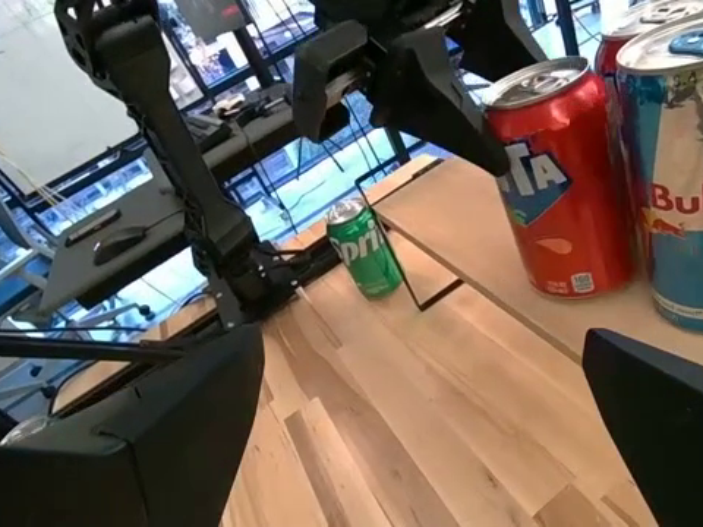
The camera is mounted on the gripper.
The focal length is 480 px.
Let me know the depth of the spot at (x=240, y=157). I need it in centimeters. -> 104.1 cm
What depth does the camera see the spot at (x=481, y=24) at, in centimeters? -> 26.5 cm
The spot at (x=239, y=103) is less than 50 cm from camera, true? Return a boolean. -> False
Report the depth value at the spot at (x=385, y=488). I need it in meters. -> 0.399 m
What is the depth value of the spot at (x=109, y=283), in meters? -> 1.012 m
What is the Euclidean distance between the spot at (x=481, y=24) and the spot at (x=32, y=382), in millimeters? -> 3229 mm
